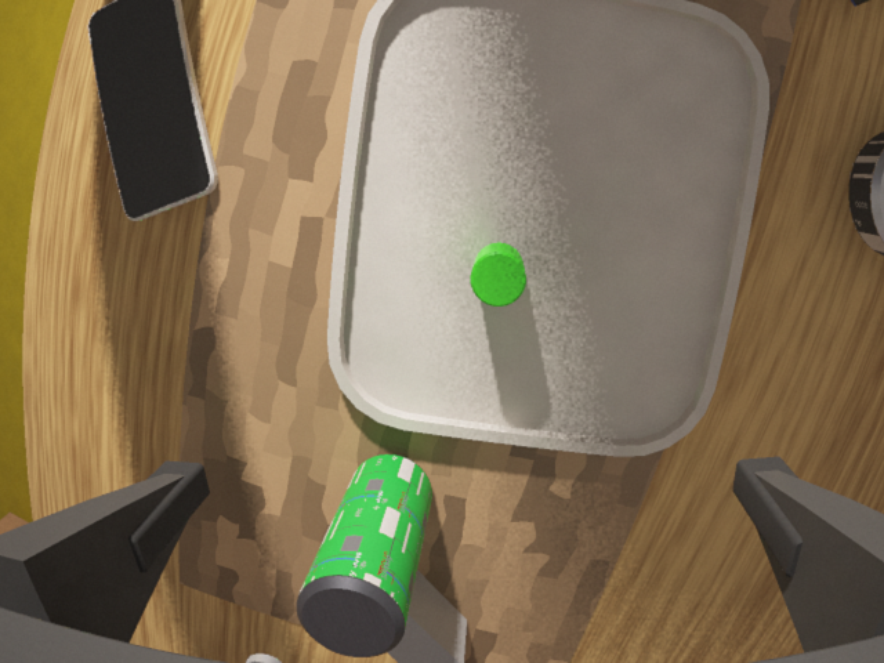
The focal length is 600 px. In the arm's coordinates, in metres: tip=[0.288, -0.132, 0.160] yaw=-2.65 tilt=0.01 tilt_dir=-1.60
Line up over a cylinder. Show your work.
Cylinder: pixel (497, 275)
Spot straight below the gripper: (487, 292)
Error right in the picture ≈ 0.005 m
Error up in the picture ≈ 0.009 m
Picture right, in the arm's axes = (cos(yaw), sin(yaw)) = (cos(-2.65), sin(-2.65)) = (-0.882, -0.472)
Picture up, in the arm's axes = (-sin(yaw), cos(yaw)) = (0.472, -0.882)
Move = error right × picture right + error up × picture up = 0.005 × (-0.882, -0.472) + 0.009 × (0.472, -0.882) = (0.000, -0.010) m
Goal = tip + move = (0.288, -0.132) + (0.000, -0.010) = (0.288, -0.142) m
Distance to move = √(0.000² + (-0.010)²) = 0.010 m
Already lined up (within 0.02 m)? 0.010 < 0.02, so yes
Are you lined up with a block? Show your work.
Block: pixel (431, 629)
Spot straight below the gripper: (487, 292)
Error right in the picture ≈ -0.046 m
Error up in the picture ≈ -0.223 m
Picture right, in the arm's axes = (cos(yaw), sin(yaw)) = (cos(-2.65), sin(-2.65)) = (-0.882, -0.472)
Picture up, in the arm's axes = (-sin(yaw), cos(yaw)) = (0.472, -0.882)
Move = error right × picture right + error up × picture up = -0.046 × (-0.882, -0.472) + (-0.223) × (0.472, -0.882) = (-0.065, 0.218) m
Goal = tip + move = (0.288, -0.132) + (-0.065, 0.218) = (0.223, 0.086) m
Distance to move = √((-0.065)² + 0.218²) = 0.227 m
Lined up (within 0.02 m)? 0.227 ≥ 0.02, so no
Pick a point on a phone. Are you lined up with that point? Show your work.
Phone: pixel (151, 105)
Spot straight below the gripper: (487, 292)
Error right in the picture ≈ -0.207 m
Error up in the picture ≈ 0.119 m
Picture right, in the arm's axes = (cos(yaw), sin(yaw)) = (cos(-2.65), sin(-2.65)) = (-0.882, -0.472)
Picture up, in the arm's axes = (-sin(yaw), cos(yaw)) = (0.472, -0.882)
Move = error right × picture right + error up × picture up = -0.207 × (-0.882, -0.472) + 0.119 × (0.472, -0.882) = (0.239, -0.007) m
Goal = tip + move = (0.288, -0.132) + (0.239, -0.007) = (0.527, -0.139) m
Distance to move = √(0.239² + (-0.007)²) = 0.239 m
Lined up (within 0.02 m)? 0.239 ≥ 0.02, so no
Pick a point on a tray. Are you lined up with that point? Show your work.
Tray: pixel (562, 180)
Spot straight below the gripper: (487, 292)
Error right in the picture ≈ 0.042 m
Error up in the picture ≈ 0.055 m
Picture right, in the arm's axes = (cos(yaw), sin(yaw)) = (cos(-2.65), sin(-2.65)) = (-0.882, -0.472)
Picture up, in the arm's axes = (-sin(yaw), cos(yaw)) = (0.472, -0.882)
Move = error right × picture right + error up × picture up = 0.042 × (-0.882, -0.472) + 0.055 × (0.472, -0.882) = (-0.011, -0.068) m
Goal = tip + move = (0.288, -0.132) + (-0.011, -0.068) = (0.277, -0.200) m
Distance to move = √((-0.011)² + (-0.068)²) = 0.069 m
Lined up (within 0.02 m)? 0.069 ≥ 0.02, so no
